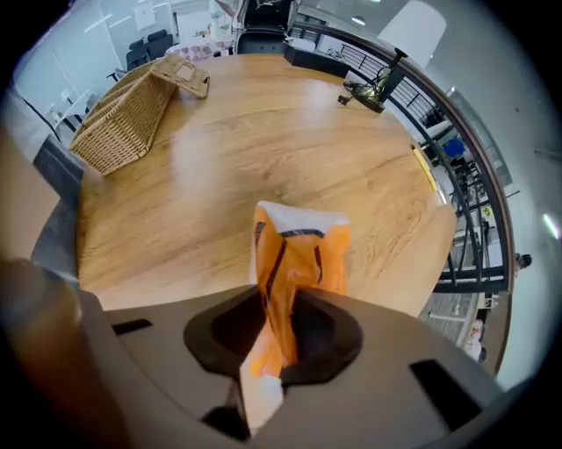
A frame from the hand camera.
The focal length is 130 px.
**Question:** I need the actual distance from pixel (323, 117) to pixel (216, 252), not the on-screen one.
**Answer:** About 0.305 metres.

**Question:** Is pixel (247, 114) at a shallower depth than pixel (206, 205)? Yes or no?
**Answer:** No.

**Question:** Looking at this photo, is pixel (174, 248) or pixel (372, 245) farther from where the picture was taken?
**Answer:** Pixel (372, 245).

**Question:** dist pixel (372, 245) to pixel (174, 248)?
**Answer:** About 0.253 metres.

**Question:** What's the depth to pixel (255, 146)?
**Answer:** About 0.173 metres.

